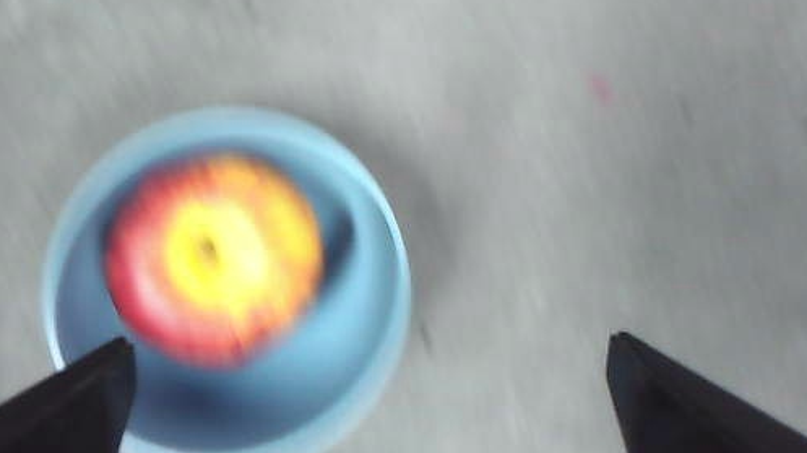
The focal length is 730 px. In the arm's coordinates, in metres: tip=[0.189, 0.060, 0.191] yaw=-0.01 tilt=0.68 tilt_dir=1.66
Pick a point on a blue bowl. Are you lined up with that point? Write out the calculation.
Blue bowl: pixel (328, 405)
Where the gripper would land if it went straight down: (401, 388)
Gap right in the picture: about -0.024 m
Gap up in the picture: about -0.007 m
Picture right, in the arm's axes = (cos(yaw), sin(yaw)) = (cos(-0.01), sin(-0.01)) = (1.000, -0.010)
Picture up, in the arm's axes = (-sin(yaw), cos(yaw)) = (0.010, 1.000)
Move = gap right * picture right + gap up * picture up = -0.024 * (1.000, -0.010) + (-0.007) * (0.010, 1.000) = (-0.024, -0.007) m
Target = tip + move = (0.189, 0.060) + (-0.024, -0.007) = (0.165, 0.053) m
Length of the move = sqrt((-0.024)^2 + (-0.007)^2) = 0.025 m
Lined up (within 0.02 m)? 0.025 >= 0.02, so no
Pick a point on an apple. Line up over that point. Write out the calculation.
Apple: pixel (215, 258)
Where the gripper would land if it went straight down: (401, 388)
Gap right in the picture: about -0.058 m
Gap up in the picture: about 0.037 m
Picture right, in the arm's axes = (cos(yaw), sin(yaw)) = (cos(-0.01), sin(-0.01)) = (1.000, -0.010)
Picture up, in the arm's axes = (-sin(yaw), cos(yaw)) = (0.010, 1.000)
Move = gap right * picture right + gap up * picture up = -0.058 * (1.000, -0.010) + 0.037 * (0.010, 1.000) = (-0.058, 0.038) m
Target = tip + move = (0.189, 0.060) + (-0.058, 0.038) = (0.131, 0.098) m
Length of the move = sqrt((-0.058)^2 + 0.038^2) = 0.069 m
Lined up before moving (within 0.02 m)? 0.069 >= 0.02, so no
